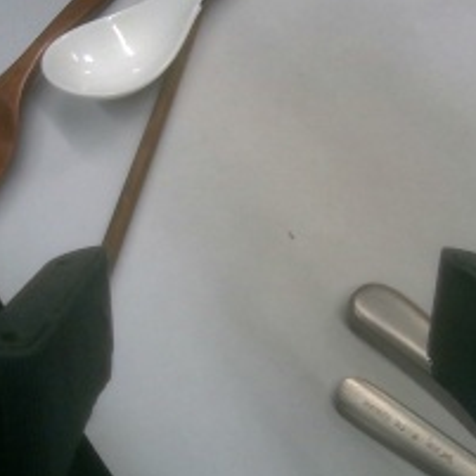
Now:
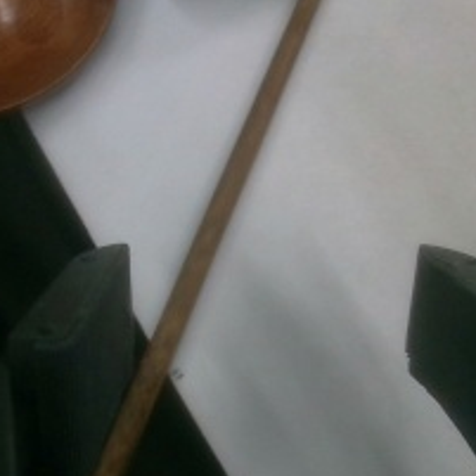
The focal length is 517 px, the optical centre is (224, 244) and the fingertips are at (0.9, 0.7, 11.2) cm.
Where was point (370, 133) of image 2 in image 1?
[208, 209]
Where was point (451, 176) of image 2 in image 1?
[269, 233]
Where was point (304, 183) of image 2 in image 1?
[162, 251]
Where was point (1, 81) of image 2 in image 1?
out of view
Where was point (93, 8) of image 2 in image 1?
[1, 147]
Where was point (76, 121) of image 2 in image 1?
out of view
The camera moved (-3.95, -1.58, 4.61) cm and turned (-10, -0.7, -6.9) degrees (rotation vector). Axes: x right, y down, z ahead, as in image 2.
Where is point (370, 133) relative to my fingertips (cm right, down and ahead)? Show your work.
Match in image 1: (208, 209)
Lens distortion: small
Without the rotation = (208, 209) rotated by (10, 0.7, 6.9) degrees = (224, 115)
Disparity in x = 224 − 370 = -146 px
Pixels from centre = 224 − 224 = 0 px
Depth = (focal length × move right − pixels from centre × move ahead) ÷ disparity = (517 × (-3.95) − 0 × 4.61) ÷ (-146) = (-2042.15 − 0) ÷ (-146) = -2042.15 ÷ (-146) = 14.0 cm
Right of the camera = (x − centre x) × depth ÷ focal length = (370 − 224) × 14.0 ÷ 517 = 4.0 cm
Down from the camera = (y − centre y) × depth ÷ focal length = (133 − 244) × 14.0 ÷ 517 = -3.0 cm
Offset = (right, down, depth) − fingertips = (4.0, -3.0, 14.0) − (0.9, 0.7, 11.2) = (3.1, -3.7, 2.8) cm
Between the fingers? no
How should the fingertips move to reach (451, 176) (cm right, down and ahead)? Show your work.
Match in image 1: (269, 233)
Lens distortion: small
Without the rotation = (269, 233) rotated by (10, 0.7, 6.9) degrees = (283, 148)
Disparity in x = 283 − 451 = -168 px
Pixels from centre = 283 − 224 = 59 px
Depth = (focal length × move right − pixels from centre × move ahead) ÷ disparity = (517 × (-3.95) − 59 × 4.61) ÷ (-168) = (-2042.15 − 271.99) ÷ (-168) = -2314.14 ÷ (-168) = 13.8 cm
Right of the camera = (x − centre x) × depth ÷ focal length = (451 − 224) × 13.8 ÷ 517 = 6.1 cm
Down from the camera = (y − centre y) × depth ÷ focal length = (176 − 244) × 13.8 ÷ 517 = -1.8 cm
Offset = (right, down, depth) − fingertips = (6.1, -1.8, 13.8) − (0.9, 0.7, 11.2) = (5.2, -2.5, 2.6) cm
Between the fingers? no
